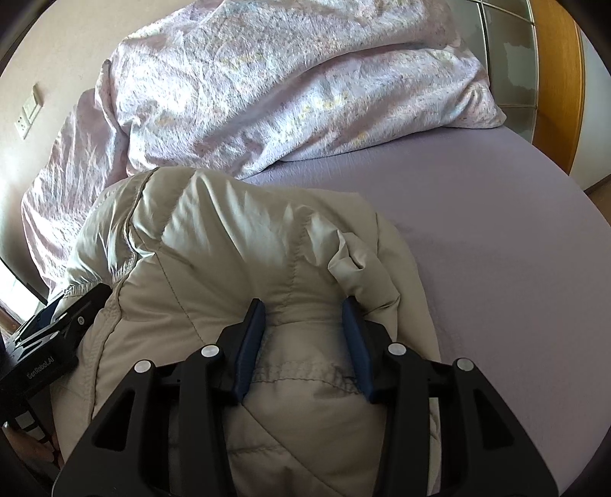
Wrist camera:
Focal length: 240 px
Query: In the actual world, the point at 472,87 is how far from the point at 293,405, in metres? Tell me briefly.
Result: Roughly 0.382 m in a straight line.
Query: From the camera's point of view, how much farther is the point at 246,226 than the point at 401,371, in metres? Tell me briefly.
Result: My estimate is 0.053 m.
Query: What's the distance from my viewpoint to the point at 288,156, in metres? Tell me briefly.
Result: The point at 288,156 sits about 0.284 m away.
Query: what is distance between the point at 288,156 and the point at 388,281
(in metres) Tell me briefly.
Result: About 0.232 m, straight-line.
